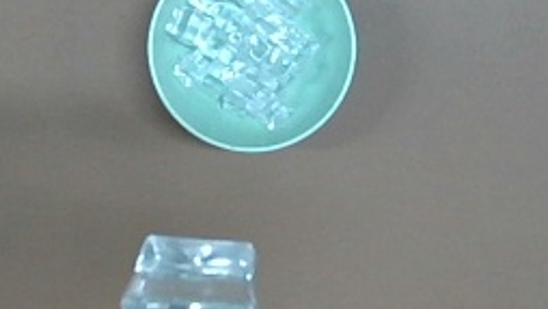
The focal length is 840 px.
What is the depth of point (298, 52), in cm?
56.6
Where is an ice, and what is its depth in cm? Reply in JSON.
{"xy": [188, 305], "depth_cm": 15.3}
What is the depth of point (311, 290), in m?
0.610
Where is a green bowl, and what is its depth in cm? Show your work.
Location: (318, 89)
Endpoints: (147, 48), (354, 48)
Apparent span = 354 - 147 = 207 px
True span: about 13.6 cm
Distance = focal length * true span / apparent span = 840 * 13.6 / 207 = 55.2 cm
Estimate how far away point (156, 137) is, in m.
0.599
